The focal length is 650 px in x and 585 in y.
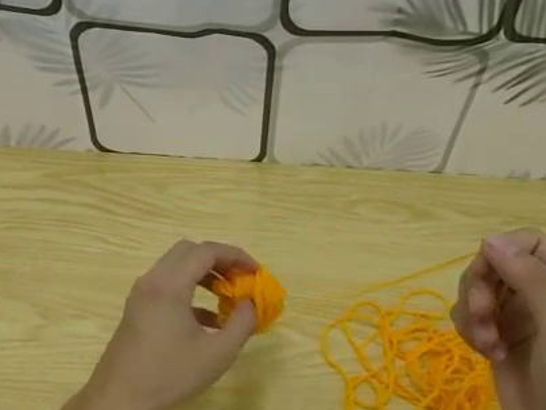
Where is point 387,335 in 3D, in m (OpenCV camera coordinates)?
(0.096, 0.122, 0.579)

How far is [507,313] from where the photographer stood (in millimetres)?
365

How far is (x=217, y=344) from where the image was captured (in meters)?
0.409

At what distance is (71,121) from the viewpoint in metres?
0.673

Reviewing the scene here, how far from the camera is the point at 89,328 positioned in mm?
565

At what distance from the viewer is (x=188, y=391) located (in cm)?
39.4

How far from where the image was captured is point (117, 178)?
68.3 centimetres

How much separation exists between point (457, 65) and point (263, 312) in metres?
0.317

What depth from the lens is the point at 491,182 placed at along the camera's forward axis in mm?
714

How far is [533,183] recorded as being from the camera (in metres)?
0.715

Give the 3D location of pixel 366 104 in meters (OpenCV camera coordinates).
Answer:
(0.092, -0.111, 0.642)

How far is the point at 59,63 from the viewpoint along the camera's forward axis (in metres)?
0.599

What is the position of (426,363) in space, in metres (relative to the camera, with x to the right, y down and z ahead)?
(0.122, 0.139, 0.552)
